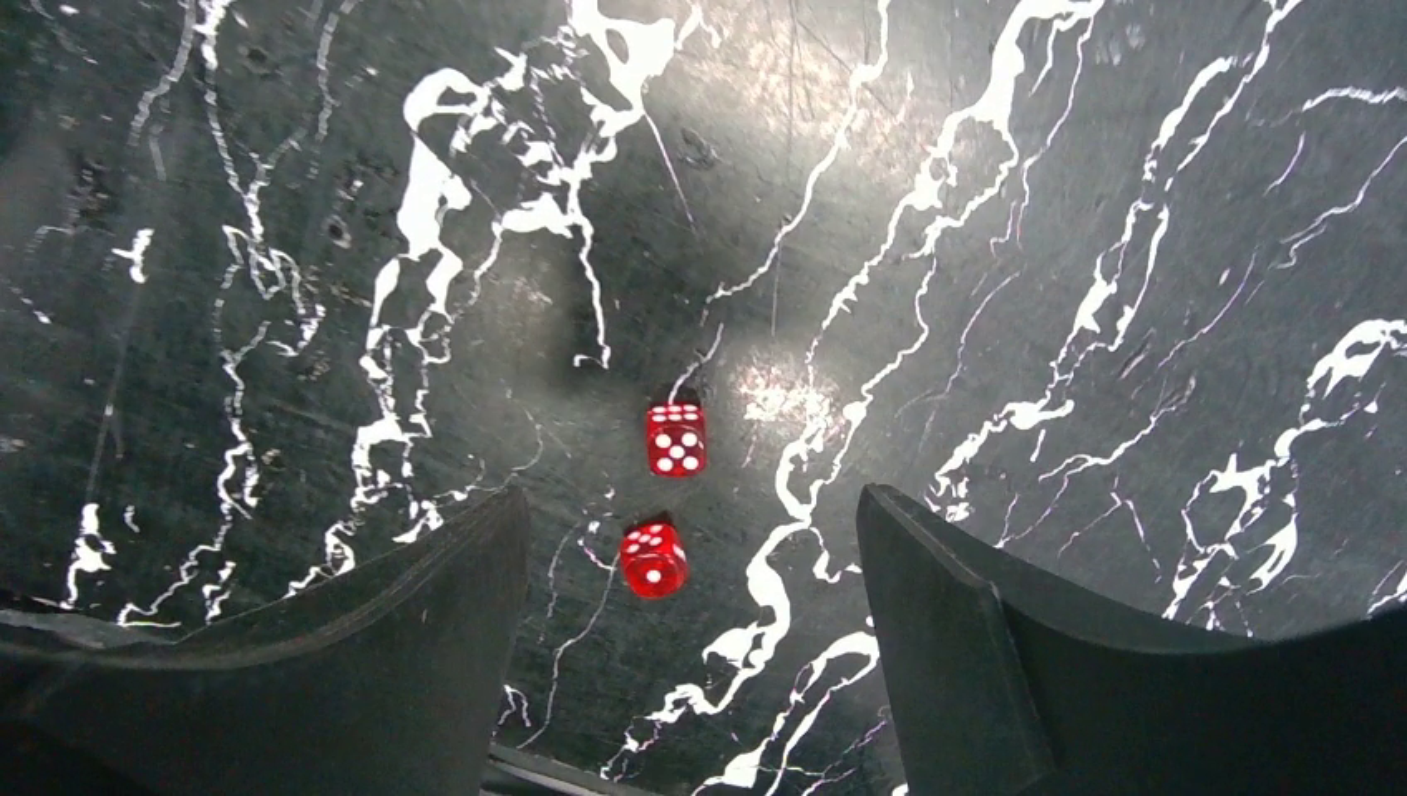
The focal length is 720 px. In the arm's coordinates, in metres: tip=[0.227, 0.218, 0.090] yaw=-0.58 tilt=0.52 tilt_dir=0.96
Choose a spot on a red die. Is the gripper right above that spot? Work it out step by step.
Red die: at (671, 418)
Where the gripper would land: (690, 379)
Error right in the picture ≈ -0.007 m
Error up in the picture ≈ -0.008 m
Picture right, in the arm's axes = (cos(yaw), sin(yaw)) = (cos(-0.58), sin(-0.58)) = (0.836, -0.548)
Picture up, in the arm's axes = (-sin(yaw), cos(yaw)) = (0.548, 0.836)
Move = error right * picture right + error up * picture up = -0.007 * (0.836, -0.548) + (-0.008) * (0.548, 0.836) = (-0.010, -0.003) m
Goal = tip + move = (0.227, 0.218) + (-0.010, -0.003) = (0.217, 0.215) m
Length of the move = sqrt((-0.010)^2 + (-0.003)^2) = 0.010 m
Lined up (within 0.02 m)? 0.010 < 0.02, so yes
